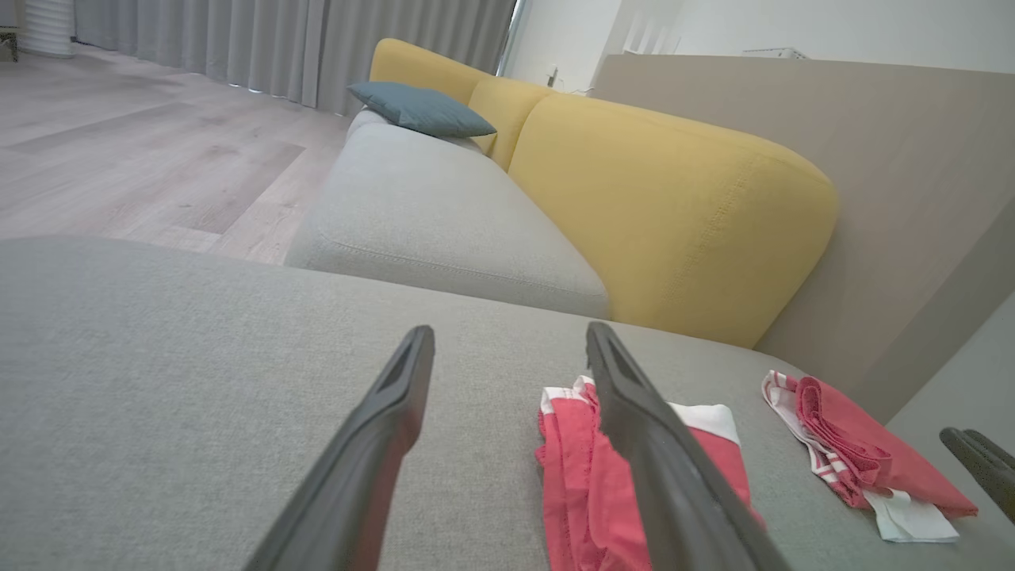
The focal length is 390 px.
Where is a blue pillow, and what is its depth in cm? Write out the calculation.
Position in the image: (421, 109)
Endpoints: (349, 88), (496, 132)
Span in pixels = sqrt((496 - 349)**2 + (132 - 88)**2) = 153 px
Physical span ~ 65.4 cm
Distance = focal length * physical span / span in pixels = 390 * 65.4 / 153 = 166.7 cm
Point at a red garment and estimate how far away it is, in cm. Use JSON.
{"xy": [856, 452], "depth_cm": 35.4}
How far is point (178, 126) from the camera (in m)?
1.731
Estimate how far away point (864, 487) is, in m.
0.343
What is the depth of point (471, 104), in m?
2.467
